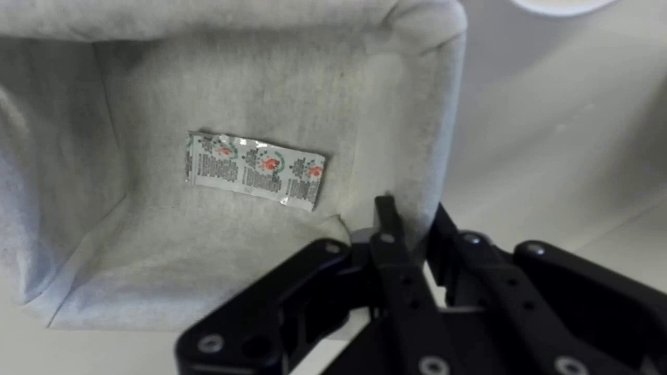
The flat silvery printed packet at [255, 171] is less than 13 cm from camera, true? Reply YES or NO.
NO.
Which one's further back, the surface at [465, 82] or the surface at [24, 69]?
The surface at [465, 82].
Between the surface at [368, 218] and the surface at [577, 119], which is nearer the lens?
The surface at [368, 218].
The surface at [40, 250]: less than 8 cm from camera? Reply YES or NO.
NO.
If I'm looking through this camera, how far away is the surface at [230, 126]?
22.5 cm.
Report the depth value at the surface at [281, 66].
21.3 cm.
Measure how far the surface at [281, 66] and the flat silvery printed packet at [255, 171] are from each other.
6.4 cm.
